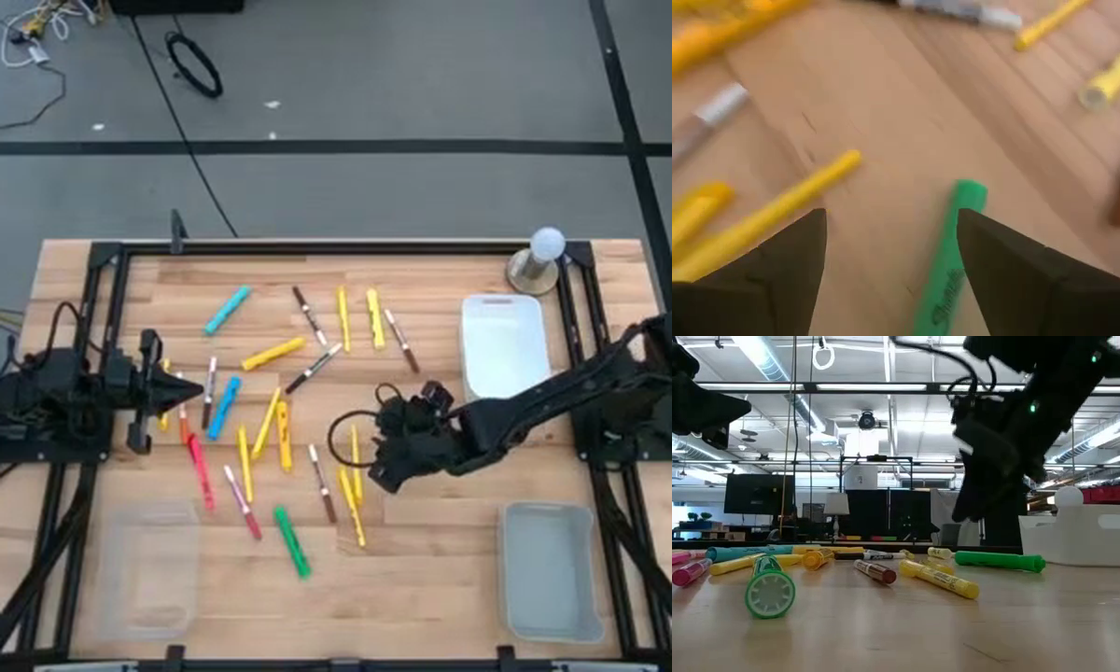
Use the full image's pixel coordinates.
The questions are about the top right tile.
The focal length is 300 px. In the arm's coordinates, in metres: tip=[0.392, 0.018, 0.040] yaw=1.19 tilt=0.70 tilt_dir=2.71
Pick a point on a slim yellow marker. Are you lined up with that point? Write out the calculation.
Slim yellow marker: pixel (771, 217)
Going straight down, the gripper lands at: (881, 239)
Error right in the image ~ -0.058 m
Error up in the image ~ 0.010 m
Image right, in the arm's axes = (cos(yaw), sin(yaw)) = (cos(1.19), sin(1.19)) = (0.372, 0.928)
Image up, in the arm's axes = (-sin(yaw), cos(yaw)) = (-0.928, 0.372)
Move = error right * image right + error up * image up = -0.058 * (0.372, 0.928) + 0.010 * (-0.928, 0.372) = (-0.031, -0.050) m
Target = tip + move = (0.392, 0.018) + (-0.031, -0.050) = (0.361, -0.032) m
Length of the move = sqrt((-0.031)**2 + (-0.050)**2) = 0.059 m
Lined up (within 0.02 m)? 0.059 >= 0.02, so no
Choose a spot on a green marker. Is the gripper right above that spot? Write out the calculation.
Green marker: pixel (948, 258)
Going straight down, the gripper lands at: (881, 239)
Error right in the image ~ 0.034 m
Error up in the image ~ -0.010 m
Image right, in the arm's axes = (cos(yaw), sin(yaw)) = (cos(1.19), sin(1.19)) = (0.372, 0.928)
Image up, in the arm's axes = (-sin(yaw), cos(yaw)) = (-0.928, 0.372)
Move = error right * image right + error up * image up = 0.034 * (0.372, 0.928) + (-0.010) * (-0.928, 0.372) = (0.022, 0.028) m
Target = tip + move = (0.392, 0.018) + (0.022, 0.028) = (0.414, 0.046) m
Length of the move = sqrt(0.022**2 + 0.028**2) = 0.036 m
Lined up (within 0.02 m)? 0.036 >= 0.02, so no
